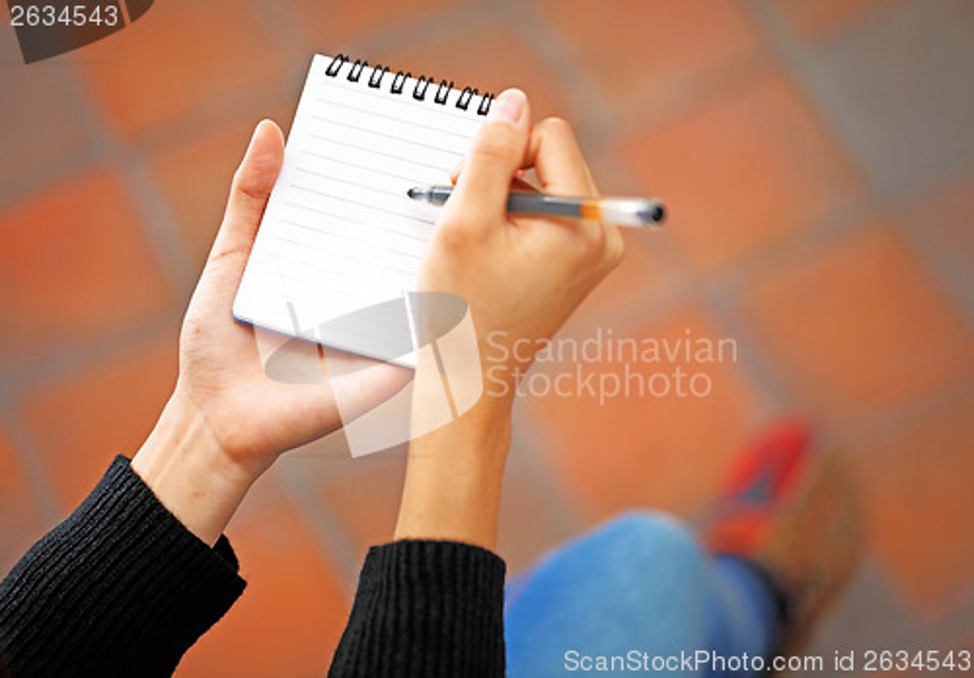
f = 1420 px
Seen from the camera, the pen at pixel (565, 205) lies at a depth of 583 mm.
